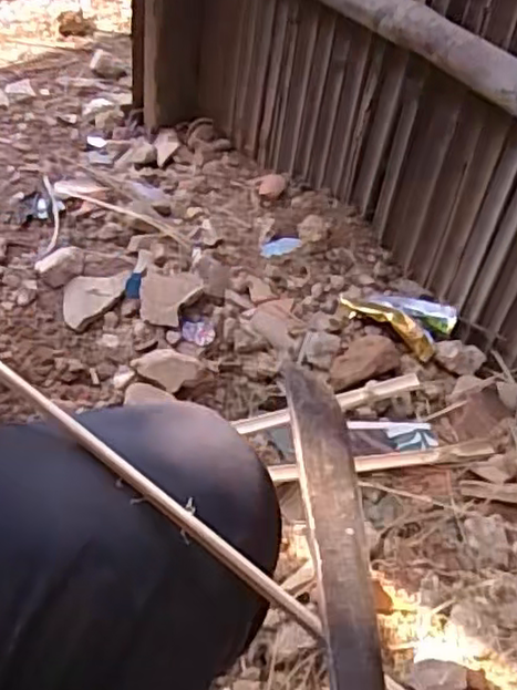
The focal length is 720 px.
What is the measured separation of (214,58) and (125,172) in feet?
0.907

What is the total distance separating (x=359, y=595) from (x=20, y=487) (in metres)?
0.194

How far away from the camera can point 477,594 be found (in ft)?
2.657

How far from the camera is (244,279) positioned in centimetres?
109.9

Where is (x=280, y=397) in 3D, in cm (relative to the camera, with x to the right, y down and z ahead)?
(3.0, 7.0, 98.1)

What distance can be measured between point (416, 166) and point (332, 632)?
2.837 feet

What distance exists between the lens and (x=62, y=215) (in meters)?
1.234

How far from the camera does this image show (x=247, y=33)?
1250 millimetres

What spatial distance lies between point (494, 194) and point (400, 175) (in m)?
0.176

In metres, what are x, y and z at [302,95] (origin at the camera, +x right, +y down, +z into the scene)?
(0.076, -0.426, 1.212)

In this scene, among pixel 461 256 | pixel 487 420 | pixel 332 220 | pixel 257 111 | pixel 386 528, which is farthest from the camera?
pixel 257 111

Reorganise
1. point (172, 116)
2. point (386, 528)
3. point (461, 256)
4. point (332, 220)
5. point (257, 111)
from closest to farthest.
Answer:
point (386, 528), point (461, 256), point (332, 220), point (257, 111), point (172, 116)

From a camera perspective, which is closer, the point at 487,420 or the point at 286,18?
the point at 487,420

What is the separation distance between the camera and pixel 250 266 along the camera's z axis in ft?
3.686

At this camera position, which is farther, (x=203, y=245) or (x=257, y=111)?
(x=257, y=111)

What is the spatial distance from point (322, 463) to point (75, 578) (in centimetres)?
14.1

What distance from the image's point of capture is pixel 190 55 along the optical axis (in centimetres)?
136.6

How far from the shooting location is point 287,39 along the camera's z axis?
1.181 m

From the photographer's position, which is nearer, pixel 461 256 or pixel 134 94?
pixel 461 256

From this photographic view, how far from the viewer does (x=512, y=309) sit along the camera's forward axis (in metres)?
0.987

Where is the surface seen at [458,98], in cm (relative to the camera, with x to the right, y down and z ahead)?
(26.9, -33.1, 95.1)

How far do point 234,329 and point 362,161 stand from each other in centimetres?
35.9

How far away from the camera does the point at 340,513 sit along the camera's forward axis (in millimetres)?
370
